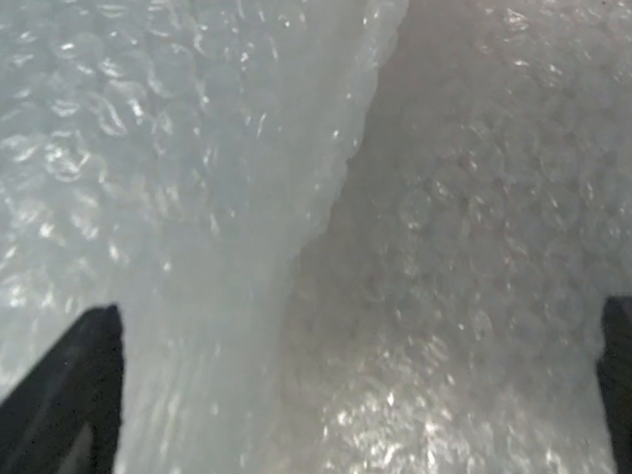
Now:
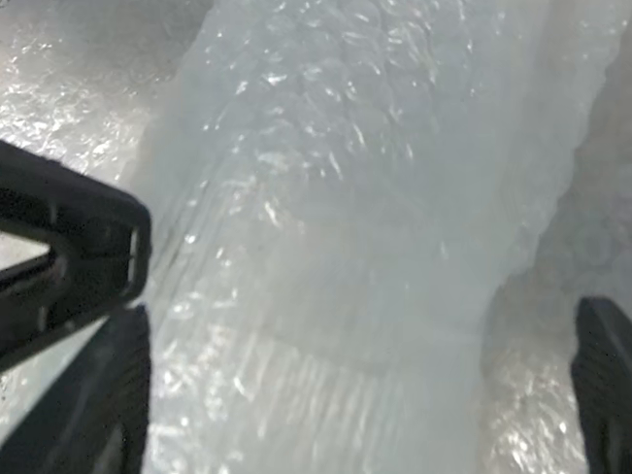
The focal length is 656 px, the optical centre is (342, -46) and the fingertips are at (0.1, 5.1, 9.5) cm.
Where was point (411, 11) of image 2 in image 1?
out of view
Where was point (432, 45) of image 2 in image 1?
[197, 10]
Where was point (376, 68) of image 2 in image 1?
[132, 38]
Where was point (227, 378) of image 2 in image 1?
out of view
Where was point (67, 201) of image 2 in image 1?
out of view
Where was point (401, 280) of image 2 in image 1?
[162, 259]
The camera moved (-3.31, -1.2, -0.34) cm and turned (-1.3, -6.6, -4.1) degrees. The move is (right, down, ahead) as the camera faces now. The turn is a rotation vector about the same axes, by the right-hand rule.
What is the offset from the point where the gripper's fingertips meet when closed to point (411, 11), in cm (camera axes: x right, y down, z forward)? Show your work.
Same point in image 1: out of view, so can't triangulate
Depth ≈ 14.0 cm
Right of the camera = (x - centre x) × depth / focal length = (411 - 342) × 14.0 / 656 = 1.5 cm
Down from the camera = (y - centre y) × depth / focal length = (11 - (-46)) × 14.0 / 656 = 1.2 cm
From the fingertips = (right, down, depth) - fingertips = (1.5, 1.2, 14.0) - (0.1, 5.1, 9.5) = (1.4, -3.9, 4.5) cm
Would the fingertips close on that exact spot? no
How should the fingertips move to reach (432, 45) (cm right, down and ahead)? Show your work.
Same point in image 1: (197, 10)
Lens distortion: small
Without the rotation = (197, 10) rotated by (1.3, 6.6, 4.1) degrees = (272, -13)
Shift in x = 272 - 432 = -160 px
Pixels from centre = 272 - 342 = -70 px
Depth = (focal length × move right - pixels from centre × move ahead) / shift = (656 × (-3.31) - (-70) × (-0.34)) / (-160) = (-2171.36 - 23.8) / (-160) = -2195.16 / (-160) = 13.7 cm
Right of the camera = (x - centre x) × depth / focal length = (432 - 342) × 13.7 / 656 = 1.9 cm
Down from the camera = (y - centre y) × depth / focal length = (45 - (-46)) × 13.7 / 656 = 1.9 cm
From the fingertips = (right, down, depth) - fingertips = (1.9, 1.9, 13.7) - (0.1, 5.1, 9.5) = (1.8, -3.2, 4.2) cm
Would the fingertips close on that exact spot? no
